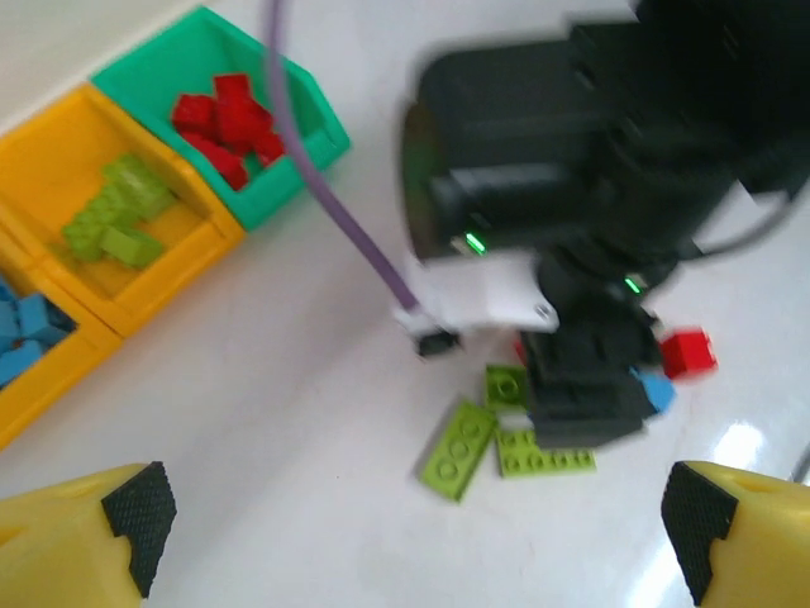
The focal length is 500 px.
Question: If the gripper closed right now aiming at the blue brick at (15, 361), on which side of the blue brick at (15, 361), from the camera's view, would the gripper close, right or left?
Answer: Right

Question: If the blue brick at (15, 361) is the target, is a leftward correction in the camera view the wrong move?
Answer: No

